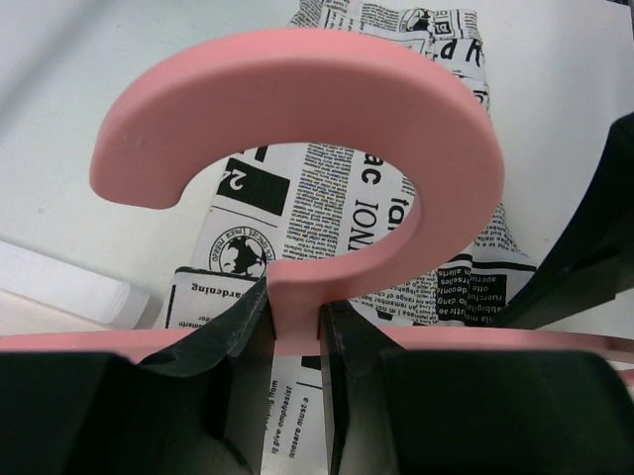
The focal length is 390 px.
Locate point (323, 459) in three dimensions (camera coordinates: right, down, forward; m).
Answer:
(0.006, 0.125, 0.221)

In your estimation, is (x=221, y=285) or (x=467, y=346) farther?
(x=221, y=285)

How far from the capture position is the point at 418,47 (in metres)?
0.36

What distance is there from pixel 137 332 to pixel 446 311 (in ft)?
0.67

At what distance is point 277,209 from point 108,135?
0.22m

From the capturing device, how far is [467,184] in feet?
0.24

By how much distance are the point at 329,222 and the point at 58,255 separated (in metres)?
0.20

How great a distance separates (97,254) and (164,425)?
0.27 meters

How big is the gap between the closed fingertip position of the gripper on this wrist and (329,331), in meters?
0.06

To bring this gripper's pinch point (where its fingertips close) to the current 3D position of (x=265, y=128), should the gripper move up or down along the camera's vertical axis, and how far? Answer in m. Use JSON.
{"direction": "up", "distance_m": 0.035}

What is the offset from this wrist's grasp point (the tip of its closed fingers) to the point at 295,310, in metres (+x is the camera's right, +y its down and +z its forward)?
(0.000, 0.004, -0.025)

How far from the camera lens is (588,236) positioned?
0.490 ft

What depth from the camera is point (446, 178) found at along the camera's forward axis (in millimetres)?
73

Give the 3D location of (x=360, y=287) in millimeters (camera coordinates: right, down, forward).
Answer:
(14, 13, 114)

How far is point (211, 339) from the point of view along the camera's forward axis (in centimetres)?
8.7

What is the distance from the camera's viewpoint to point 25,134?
319mm

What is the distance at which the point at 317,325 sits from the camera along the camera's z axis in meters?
0.13

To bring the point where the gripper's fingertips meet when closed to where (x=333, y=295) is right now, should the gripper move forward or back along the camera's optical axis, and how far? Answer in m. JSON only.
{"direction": "back", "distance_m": 0.032}

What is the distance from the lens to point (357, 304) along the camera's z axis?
26.1 centimetres

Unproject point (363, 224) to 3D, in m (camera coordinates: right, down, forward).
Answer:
(0.038, -0.014, 0.292)

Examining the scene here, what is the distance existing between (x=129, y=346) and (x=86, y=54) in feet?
1.12

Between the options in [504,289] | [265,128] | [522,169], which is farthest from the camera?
[522,169]

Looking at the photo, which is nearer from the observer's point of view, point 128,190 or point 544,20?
point 128,190

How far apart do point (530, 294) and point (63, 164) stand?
1.114 feet

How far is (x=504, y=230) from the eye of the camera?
0.30 metres

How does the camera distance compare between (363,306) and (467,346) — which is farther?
(363,306)

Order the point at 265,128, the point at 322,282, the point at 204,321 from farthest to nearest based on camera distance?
the point at 204,321 > the point at 322,282 > the point at 265,128
